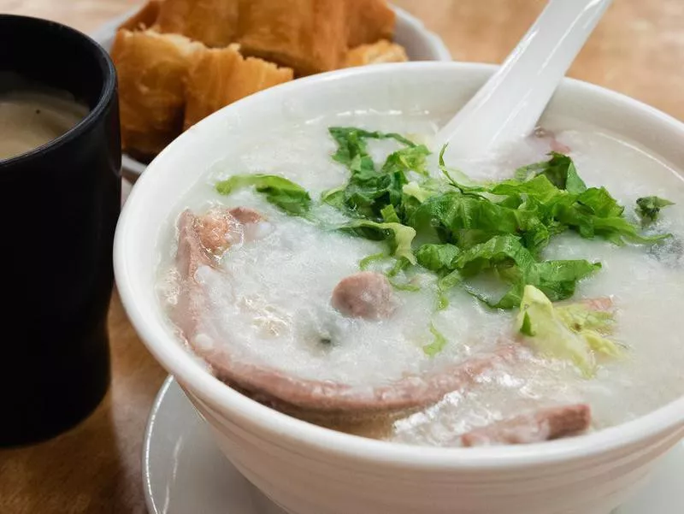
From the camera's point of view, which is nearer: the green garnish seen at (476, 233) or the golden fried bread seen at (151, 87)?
Should be the green garnish.

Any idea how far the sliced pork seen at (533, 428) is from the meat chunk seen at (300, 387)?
They're about 48 millimeters apart.

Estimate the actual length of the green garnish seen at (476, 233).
About 115 millimeters.

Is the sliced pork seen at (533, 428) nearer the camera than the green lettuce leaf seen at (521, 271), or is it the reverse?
Looks like the sliced pork.

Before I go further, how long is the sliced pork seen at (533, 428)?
26 millimeters or so.

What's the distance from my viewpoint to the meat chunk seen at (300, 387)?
237 millimeters or so.

